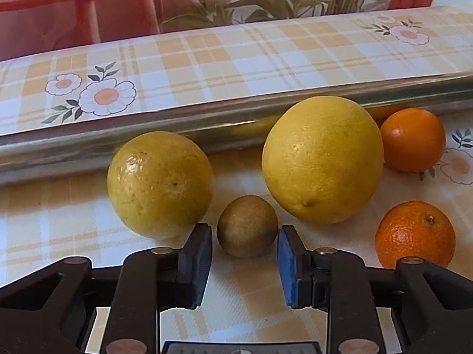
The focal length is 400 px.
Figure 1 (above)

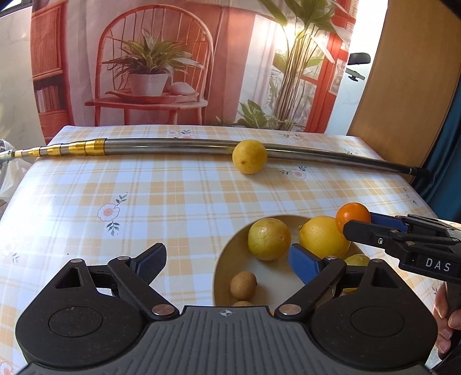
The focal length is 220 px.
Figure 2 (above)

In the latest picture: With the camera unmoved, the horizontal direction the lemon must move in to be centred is left.
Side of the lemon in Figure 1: right.
